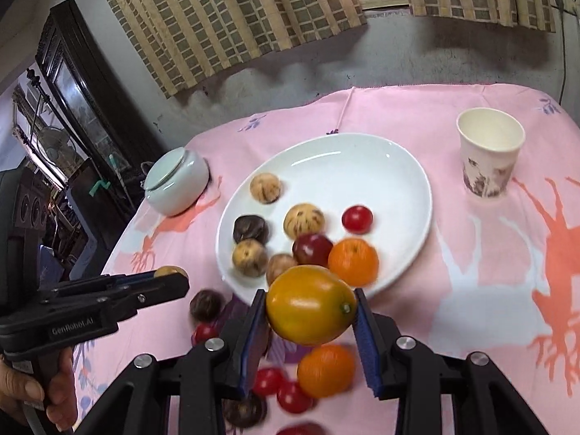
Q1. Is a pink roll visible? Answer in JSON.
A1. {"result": false}

Q2. Check whether the yellow-orange fruit at 311,309 measures more than 2.2 in from side to side. Answer in JSON.
A2. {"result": false}

